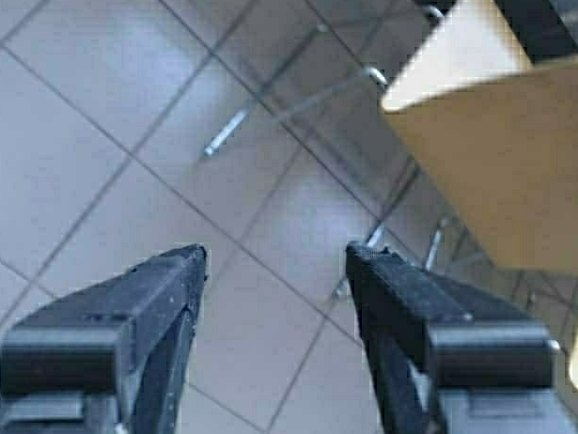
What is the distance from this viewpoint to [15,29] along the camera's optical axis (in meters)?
1.073

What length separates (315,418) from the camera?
127.4 centimetres

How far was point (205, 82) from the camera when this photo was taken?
127.4cm

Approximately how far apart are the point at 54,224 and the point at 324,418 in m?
0.663

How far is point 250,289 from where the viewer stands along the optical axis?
1.259 m

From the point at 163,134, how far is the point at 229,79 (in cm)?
19.8

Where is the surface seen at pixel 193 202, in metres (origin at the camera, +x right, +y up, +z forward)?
(-0.187, 0.028, 1.224)

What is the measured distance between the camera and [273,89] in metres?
1.359

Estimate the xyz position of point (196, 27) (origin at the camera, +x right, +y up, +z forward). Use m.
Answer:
(-0.185, 0.380, 1.268)

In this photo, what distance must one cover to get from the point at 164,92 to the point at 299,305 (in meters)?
0.513

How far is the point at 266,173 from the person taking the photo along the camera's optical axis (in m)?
1.333

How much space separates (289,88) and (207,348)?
0.590 meters

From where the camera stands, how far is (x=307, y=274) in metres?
1.348

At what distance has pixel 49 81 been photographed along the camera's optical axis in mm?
1094

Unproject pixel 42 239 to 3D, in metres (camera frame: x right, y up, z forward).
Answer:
(-0.415, -0.037, 1.054)

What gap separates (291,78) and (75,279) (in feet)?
2.099

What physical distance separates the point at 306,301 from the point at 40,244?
1.808 ft

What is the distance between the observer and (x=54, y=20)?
1.113m
